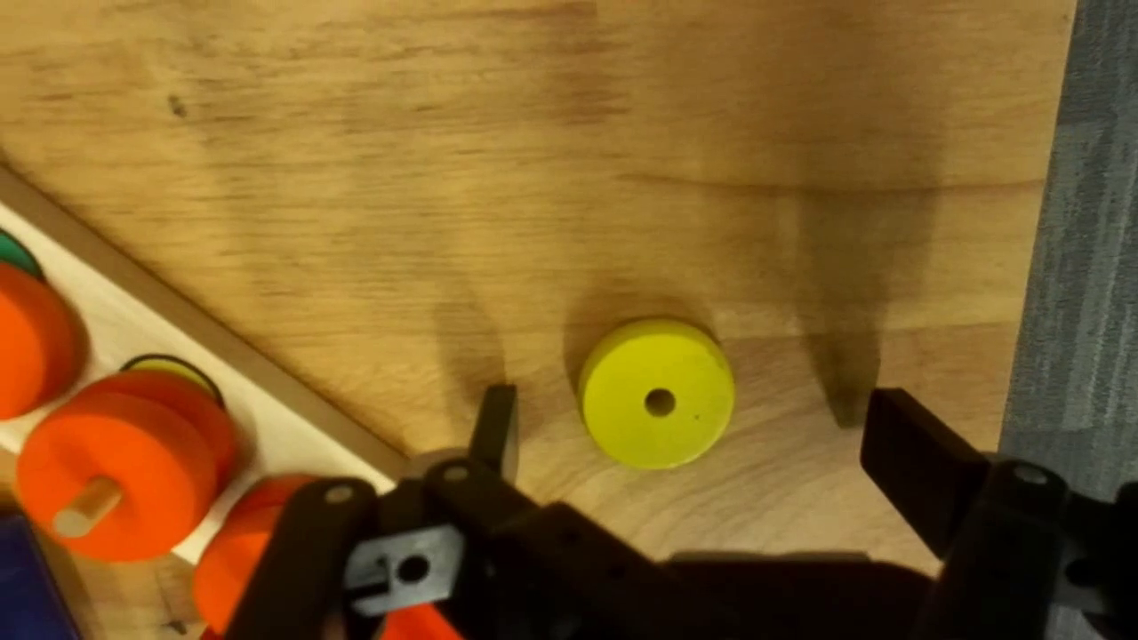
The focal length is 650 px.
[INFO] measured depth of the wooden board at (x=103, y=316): 14.4 cm
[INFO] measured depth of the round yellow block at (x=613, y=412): 15.3 cm
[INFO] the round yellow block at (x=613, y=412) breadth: 3.6 cm
